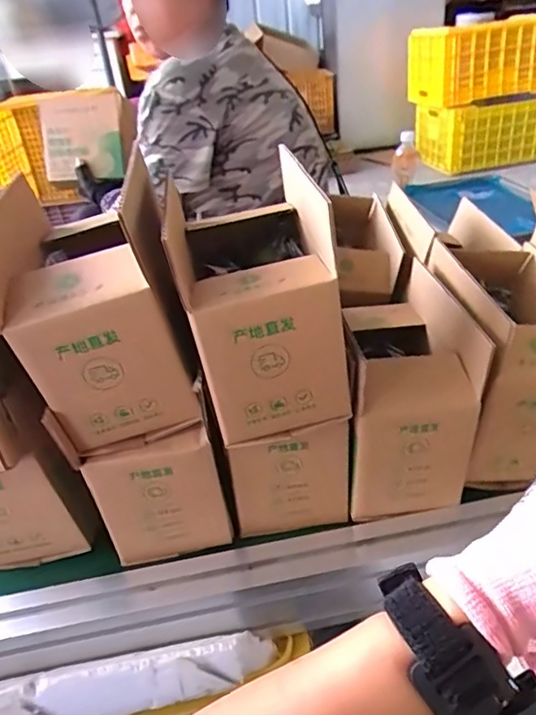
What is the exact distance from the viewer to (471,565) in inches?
9.75

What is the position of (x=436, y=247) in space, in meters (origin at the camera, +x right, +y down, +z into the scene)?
(0.171, -0.112, 0.557)

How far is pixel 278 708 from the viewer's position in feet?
0.769

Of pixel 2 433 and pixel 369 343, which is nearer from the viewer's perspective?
pixel 2 433

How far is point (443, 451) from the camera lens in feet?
1.508

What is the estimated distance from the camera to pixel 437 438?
45.1 centimetres

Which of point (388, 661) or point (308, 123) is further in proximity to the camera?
point (308, 123)

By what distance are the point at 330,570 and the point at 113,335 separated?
263mm

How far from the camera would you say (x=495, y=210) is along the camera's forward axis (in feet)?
3.928

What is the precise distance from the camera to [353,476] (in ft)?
1.565

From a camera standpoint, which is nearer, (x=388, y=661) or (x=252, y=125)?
(x=388, y=661)

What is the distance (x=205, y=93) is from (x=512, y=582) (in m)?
0.964

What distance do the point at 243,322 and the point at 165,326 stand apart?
0.184ft

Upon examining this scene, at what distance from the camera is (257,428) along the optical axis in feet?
1.391

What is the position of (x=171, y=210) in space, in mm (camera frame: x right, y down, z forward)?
(-75, -115, 435)

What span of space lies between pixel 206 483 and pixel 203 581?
0.287 ft

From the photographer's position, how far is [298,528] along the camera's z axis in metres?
0.505

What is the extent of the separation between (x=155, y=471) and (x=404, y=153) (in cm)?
103.8

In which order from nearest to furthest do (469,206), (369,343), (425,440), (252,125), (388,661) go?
(388,661) < (425,440) < (369,343) < (469,206) < (252,125)

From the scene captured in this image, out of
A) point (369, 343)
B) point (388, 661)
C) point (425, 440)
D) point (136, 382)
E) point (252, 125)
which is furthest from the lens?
point (252, 125)

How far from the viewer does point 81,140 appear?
58.25 inches

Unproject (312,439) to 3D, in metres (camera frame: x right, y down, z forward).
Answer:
(0.036, 0.066, 0.444)

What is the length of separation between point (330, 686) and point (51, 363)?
275 millimetres
